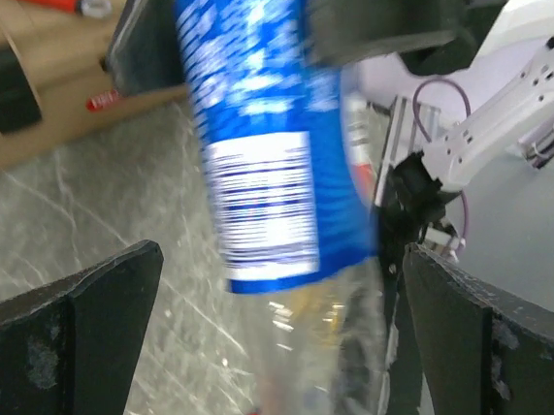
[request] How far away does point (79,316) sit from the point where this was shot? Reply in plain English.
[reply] Maybe 9.7 cm.
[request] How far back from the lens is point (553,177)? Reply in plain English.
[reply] The camera is 79.1 cm from point (553,177).
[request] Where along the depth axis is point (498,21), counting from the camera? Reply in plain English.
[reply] Roughly 28.1 cm.
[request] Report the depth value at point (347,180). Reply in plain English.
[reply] Depth: 10.4 cm.
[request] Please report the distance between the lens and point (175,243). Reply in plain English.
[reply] About 59.0 cm from the camera.
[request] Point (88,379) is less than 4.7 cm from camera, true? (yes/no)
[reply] no
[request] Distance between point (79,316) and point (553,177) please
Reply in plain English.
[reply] It's about 91.5 cm.
